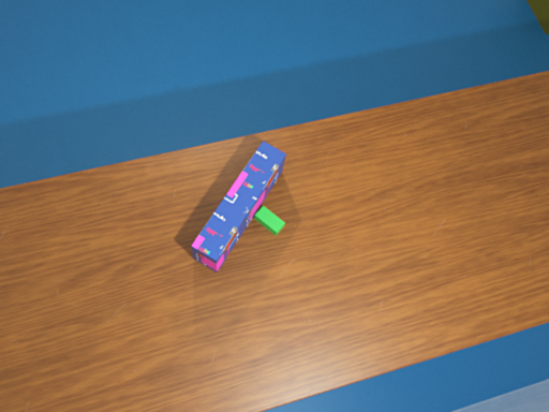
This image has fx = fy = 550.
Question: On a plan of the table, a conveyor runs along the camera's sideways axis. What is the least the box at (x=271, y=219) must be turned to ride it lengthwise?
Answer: approximately 39 degrees

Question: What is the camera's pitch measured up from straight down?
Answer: approximately 22 degrees

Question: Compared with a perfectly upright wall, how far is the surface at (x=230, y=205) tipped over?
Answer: approximately 90 degrees

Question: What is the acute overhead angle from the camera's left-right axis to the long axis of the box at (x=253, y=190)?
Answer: approximately 60 degrees

